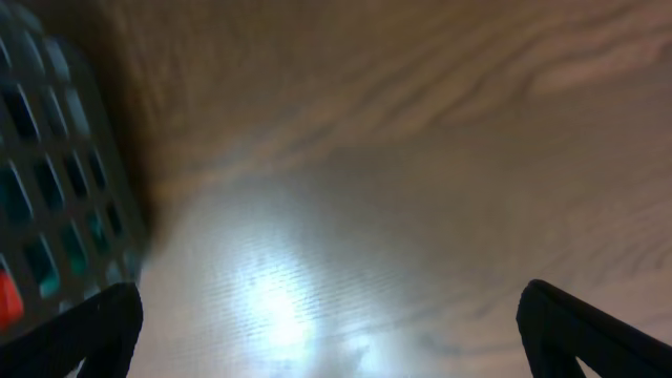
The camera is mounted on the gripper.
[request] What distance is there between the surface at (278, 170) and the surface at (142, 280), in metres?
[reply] Approximately 0.156 m
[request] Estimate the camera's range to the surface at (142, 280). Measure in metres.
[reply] Approximately 0.293 m
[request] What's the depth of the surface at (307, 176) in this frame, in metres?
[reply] Approximately 0.275 m
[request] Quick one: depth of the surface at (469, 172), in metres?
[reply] Approximately 0.276 m
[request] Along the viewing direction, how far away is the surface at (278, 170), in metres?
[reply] Approximately 0.273 m
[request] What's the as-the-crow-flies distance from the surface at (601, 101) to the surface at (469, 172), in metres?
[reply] Approximately 0.115 m
